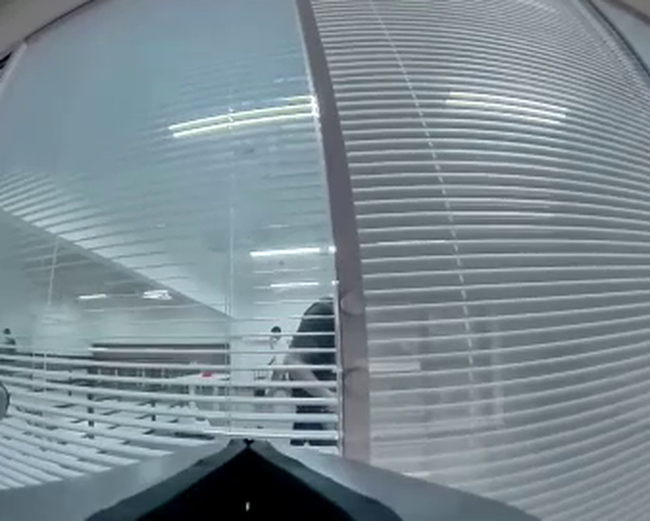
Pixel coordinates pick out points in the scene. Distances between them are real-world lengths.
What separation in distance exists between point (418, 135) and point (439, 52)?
0.729 feet

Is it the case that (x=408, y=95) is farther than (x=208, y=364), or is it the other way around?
(x=408, y=95)

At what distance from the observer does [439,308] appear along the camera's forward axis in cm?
36.6

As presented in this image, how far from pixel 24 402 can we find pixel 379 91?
79.9 cm

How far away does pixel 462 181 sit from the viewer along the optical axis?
1.370 ft

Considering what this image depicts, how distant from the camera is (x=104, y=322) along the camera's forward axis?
338 mm

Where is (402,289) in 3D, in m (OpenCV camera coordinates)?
(0.098, 0.035, 0.371)

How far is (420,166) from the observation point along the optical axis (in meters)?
0.422

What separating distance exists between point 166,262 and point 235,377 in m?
0.192

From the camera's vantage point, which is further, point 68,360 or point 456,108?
point 456,108

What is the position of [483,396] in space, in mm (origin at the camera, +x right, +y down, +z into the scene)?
(206, 161, 336)

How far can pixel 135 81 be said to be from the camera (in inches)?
18.71

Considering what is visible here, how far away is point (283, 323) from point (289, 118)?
0.319 meters

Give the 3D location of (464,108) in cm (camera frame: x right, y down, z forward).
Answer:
(23.8, -24.9, 46.3)

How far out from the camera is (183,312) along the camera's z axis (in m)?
0.353

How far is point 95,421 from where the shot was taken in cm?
29.0

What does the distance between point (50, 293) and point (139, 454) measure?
0.310 m

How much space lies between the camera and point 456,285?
0.375 m

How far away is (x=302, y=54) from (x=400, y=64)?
0.173m

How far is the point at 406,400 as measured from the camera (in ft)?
1.090

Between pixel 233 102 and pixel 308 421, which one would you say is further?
pixel 233 102
